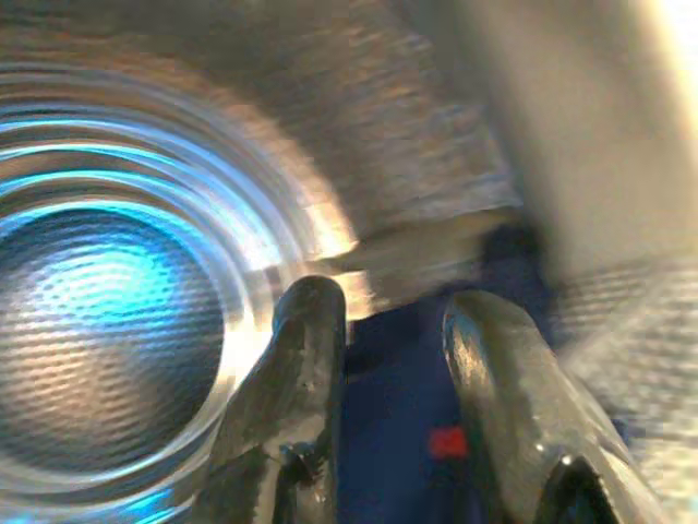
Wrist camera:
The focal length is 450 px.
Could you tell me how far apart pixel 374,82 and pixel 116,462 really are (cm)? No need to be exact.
48 centimetres.
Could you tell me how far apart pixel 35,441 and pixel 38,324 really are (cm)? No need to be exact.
12 centimetres.
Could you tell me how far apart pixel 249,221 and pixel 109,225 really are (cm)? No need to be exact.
15 centimetres.
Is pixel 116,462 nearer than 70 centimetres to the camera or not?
Yes.
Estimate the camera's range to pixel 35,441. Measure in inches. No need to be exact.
18 inches.
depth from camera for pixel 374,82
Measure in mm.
421 millimetres.
